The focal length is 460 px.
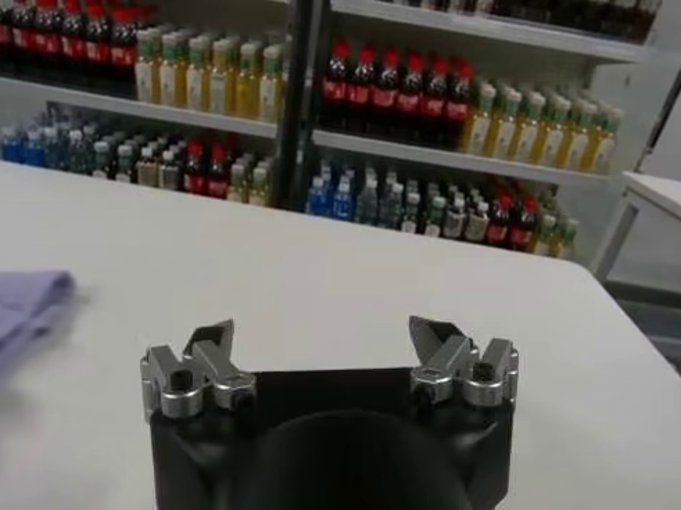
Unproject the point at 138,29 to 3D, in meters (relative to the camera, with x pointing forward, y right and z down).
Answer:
(1.289, -0.576, -0.640)

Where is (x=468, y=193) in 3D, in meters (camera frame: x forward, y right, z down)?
(1.563, 0.432, -0.209)

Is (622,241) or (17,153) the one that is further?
(17,153)

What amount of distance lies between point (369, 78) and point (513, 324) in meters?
1.025

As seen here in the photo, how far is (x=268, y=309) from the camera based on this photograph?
41.1 cm

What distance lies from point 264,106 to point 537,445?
1.206m

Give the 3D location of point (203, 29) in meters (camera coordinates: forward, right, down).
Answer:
(1.509, -0.456, -0.746)

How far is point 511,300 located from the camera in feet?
1.636

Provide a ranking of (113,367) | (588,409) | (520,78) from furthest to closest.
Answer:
(520,78)
(588,409)
(113,367)

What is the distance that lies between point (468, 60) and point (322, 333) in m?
1.396

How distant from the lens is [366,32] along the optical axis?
1499 millimetres

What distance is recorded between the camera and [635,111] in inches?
51.33

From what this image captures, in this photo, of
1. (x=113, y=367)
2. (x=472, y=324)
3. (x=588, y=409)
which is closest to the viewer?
(x=113, y=367)

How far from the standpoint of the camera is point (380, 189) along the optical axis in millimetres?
1522

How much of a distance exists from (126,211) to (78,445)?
12.87 inches

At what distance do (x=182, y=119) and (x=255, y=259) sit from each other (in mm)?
1000

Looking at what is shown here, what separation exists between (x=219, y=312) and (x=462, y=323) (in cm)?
22.8

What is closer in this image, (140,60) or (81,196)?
(81,196)

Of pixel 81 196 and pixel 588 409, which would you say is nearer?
pixel 588 409

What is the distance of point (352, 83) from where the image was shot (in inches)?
51.42

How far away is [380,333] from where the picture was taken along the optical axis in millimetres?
409

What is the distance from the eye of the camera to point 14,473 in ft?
0.801

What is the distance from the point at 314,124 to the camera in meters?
1.340
